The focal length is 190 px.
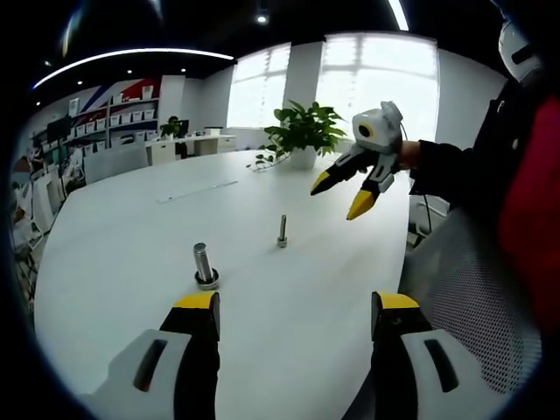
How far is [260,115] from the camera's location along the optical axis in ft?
11.570

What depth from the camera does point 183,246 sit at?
298mm

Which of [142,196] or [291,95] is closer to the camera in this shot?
[142,196]

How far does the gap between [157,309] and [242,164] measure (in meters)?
0.845

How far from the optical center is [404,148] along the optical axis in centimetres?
26.7

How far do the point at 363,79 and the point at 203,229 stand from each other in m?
2.970

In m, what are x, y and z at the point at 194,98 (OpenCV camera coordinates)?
(-2.964, -3.624, 4.444)

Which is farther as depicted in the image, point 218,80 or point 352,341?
point 218,80

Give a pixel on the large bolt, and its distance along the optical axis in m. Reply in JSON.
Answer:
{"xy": [204, 266], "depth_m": 0.211}

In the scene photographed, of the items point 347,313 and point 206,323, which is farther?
point 347,313

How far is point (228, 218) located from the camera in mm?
411

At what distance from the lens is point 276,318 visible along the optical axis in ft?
0.666

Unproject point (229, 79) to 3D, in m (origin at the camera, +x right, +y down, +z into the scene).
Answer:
(-1.546, -3.508, 3.717)

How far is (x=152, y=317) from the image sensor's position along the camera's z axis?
15.9 cm

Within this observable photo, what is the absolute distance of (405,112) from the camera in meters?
1.890

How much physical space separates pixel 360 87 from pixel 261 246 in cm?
289.7

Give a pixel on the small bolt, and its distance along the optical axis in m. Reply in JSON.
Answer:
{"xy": [283, 231], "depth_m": 0.332}

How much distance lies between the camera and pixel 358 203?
0.256 meters

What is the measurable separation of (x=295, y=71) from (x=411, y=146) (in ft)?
11.167
